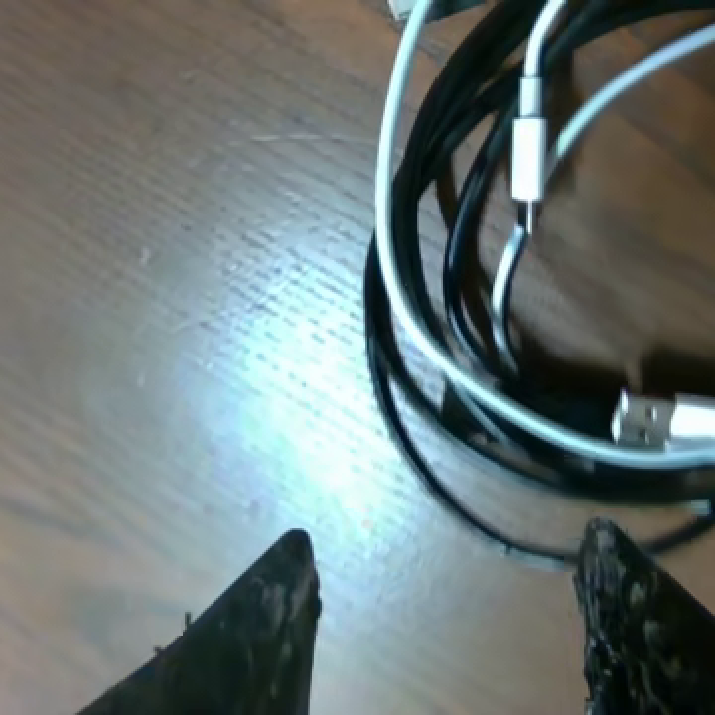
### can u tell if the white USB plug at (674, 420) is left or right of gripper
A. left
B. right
B

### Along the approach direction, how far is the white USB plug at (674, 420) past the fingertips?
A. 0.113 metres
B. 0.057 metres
B

